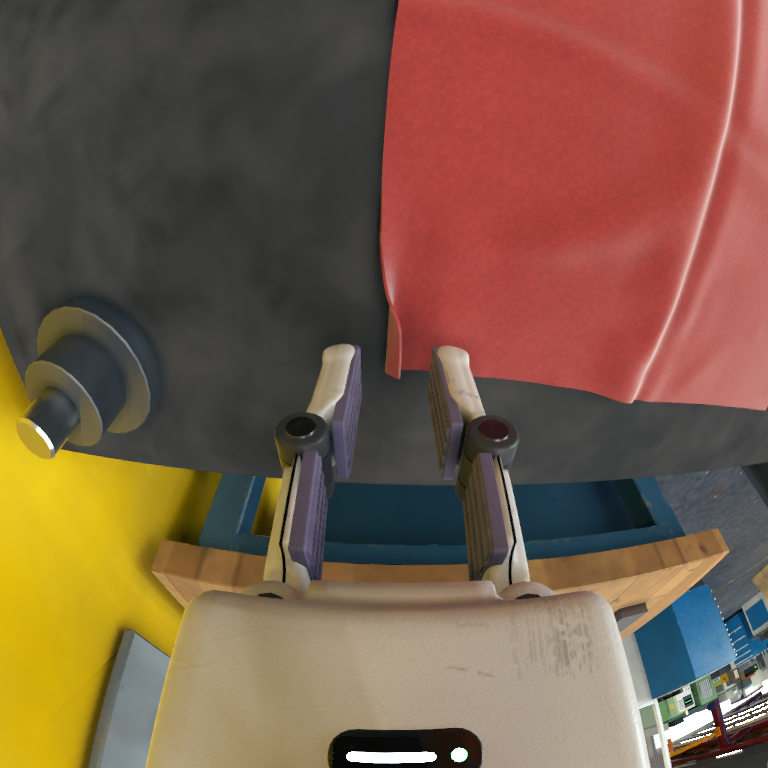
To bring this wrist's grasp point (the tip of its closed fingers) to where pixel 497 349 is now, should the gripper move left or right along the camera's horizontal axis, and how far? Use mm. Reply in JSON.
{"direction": "right", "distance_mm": 46}

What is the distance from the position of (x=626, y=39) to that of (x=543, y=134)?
0.196 ft

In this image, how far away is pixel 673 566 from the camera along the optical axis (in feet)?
1.159

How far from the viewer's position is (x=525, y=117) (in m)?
0.110

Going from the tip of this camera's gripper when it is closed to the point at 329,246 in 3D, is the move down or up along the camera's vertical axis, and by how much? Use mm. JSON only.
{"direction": "up", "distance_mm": 57}

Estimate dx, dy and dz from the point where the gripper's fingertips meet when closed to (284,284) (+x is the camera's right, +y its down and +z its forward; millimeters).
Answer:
(-45, -45, 14)

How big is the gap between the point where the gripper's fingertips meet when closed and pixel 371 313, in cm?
4.1

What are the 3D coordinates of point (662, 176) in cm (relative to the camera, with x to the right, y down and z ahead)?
(11.4, -8.5, 11.3)

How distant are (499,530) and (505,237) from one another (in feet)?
0.355

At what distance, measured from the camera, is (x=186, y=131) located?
0.112 metres

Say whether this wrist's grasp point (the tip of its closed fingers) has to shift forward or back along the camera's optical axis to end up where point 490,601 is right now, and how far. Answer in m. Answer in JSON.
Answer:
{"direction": "back", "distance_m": 0.083}

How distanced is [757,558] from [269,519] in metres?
5.257

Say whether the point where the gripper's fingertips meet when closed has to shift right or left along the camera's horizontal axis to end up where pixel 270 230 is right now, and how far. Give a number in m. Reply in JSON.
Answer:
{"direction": "left", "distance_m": 0.048}

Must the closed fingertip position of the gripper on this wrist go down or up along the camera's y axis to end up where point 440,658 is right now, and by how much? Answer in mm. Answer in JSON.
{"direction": "down", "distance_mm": 33}

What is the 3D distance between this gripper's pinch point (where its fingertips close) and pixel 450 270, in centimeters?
5.4

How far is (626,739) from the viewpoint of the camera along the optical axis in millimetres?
29

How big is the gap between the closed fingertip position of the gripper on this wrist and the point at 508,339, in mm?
62

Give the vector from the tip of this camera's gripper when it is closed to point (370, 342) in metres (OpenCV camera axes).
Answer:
(-0.010, -0.022, 0.030)

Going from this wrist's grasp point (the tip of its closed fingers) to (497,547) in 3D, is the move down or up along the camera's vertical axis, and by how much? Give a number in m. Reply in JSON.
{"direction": "down", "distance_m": 0.030}

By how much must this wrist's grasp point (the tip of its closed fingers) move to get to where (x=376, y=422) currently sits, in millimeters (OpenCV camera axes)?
(-8, 15, 56)
